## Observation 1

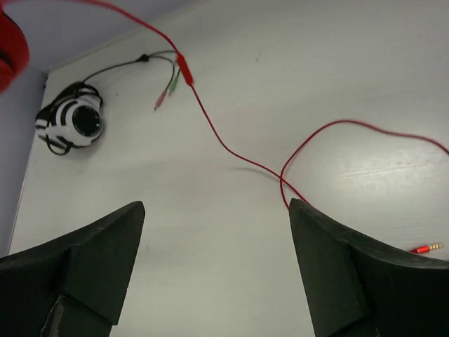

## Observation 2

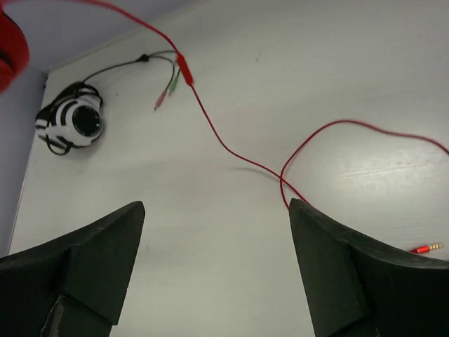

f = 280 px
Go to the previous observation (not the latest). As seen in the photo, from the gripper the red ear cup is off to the left.
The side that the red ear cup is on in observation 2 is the left.
